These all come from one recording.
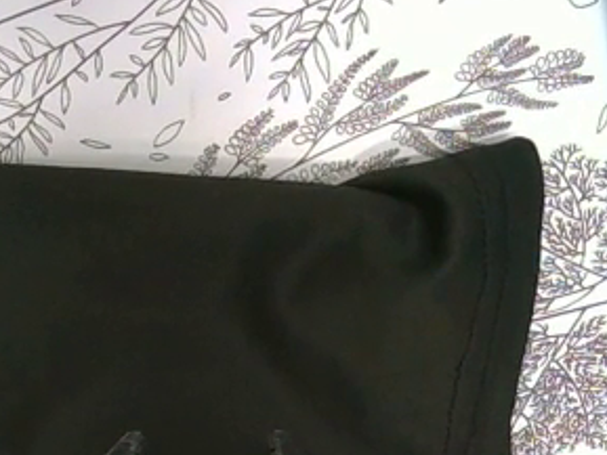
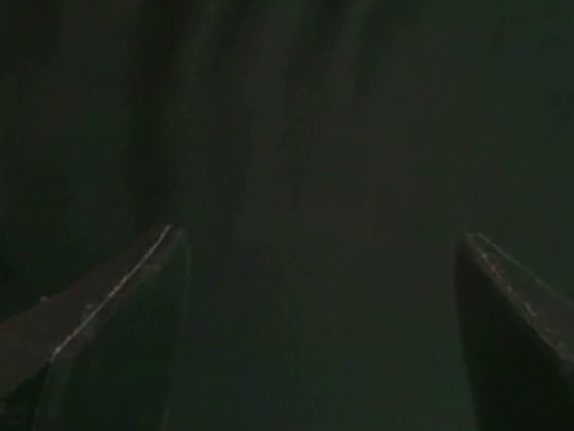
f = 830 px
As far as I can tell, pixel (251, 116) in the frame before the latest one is 20.7 cm from the camera.
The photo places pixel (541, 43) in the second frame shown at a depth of 29.8 cm.
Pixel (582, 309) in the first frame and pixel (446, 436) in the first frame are 5.3 cm apart.
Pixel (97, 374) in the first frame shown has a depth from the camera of 22.1 cm.
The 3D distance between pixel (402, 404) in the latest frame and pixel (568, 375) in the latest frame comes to 21.6 cm.
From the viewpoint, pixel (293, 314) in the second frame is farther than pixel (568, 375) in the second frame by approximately 20.2 cm.
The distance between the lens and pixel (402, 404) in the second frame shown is 29.4 cm.
